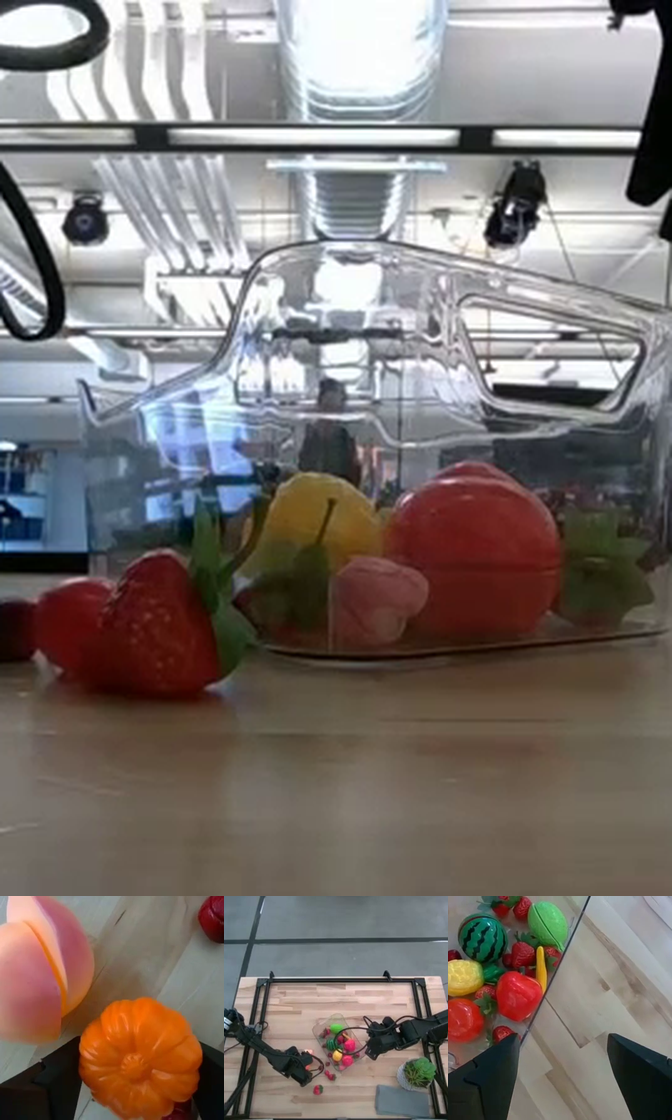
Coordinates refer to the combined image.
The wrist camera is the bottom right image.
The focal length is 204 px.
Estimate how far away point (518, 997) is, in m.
0.230
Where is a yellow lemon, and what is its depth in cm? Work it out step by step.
Position in the image: (461, 977)
Opposite edges: (460, 959), (460, 996)
Size in the image = 996 - 959 = 37 px
Physical size: about 4.6 cm
Depth = focal length * physical size / size in the image = 204 * 4.6 / 37 = 25.4 cm
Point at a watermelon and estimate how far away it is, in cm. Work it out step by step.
Position in the image: (481, 936)
Opposite edges: (470, 958), (494, 918)
Size in the image = sqrt((494 - 470)^2 + (958 - 918)^2) = 47 px
Physical size: about 5.9 cm
Depth = focal length * physical size / size in the image = 204 * 5.9 / 47 = 25.6 cm
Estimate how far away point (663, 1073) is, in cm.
6.5
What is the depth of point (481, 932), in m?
0.245
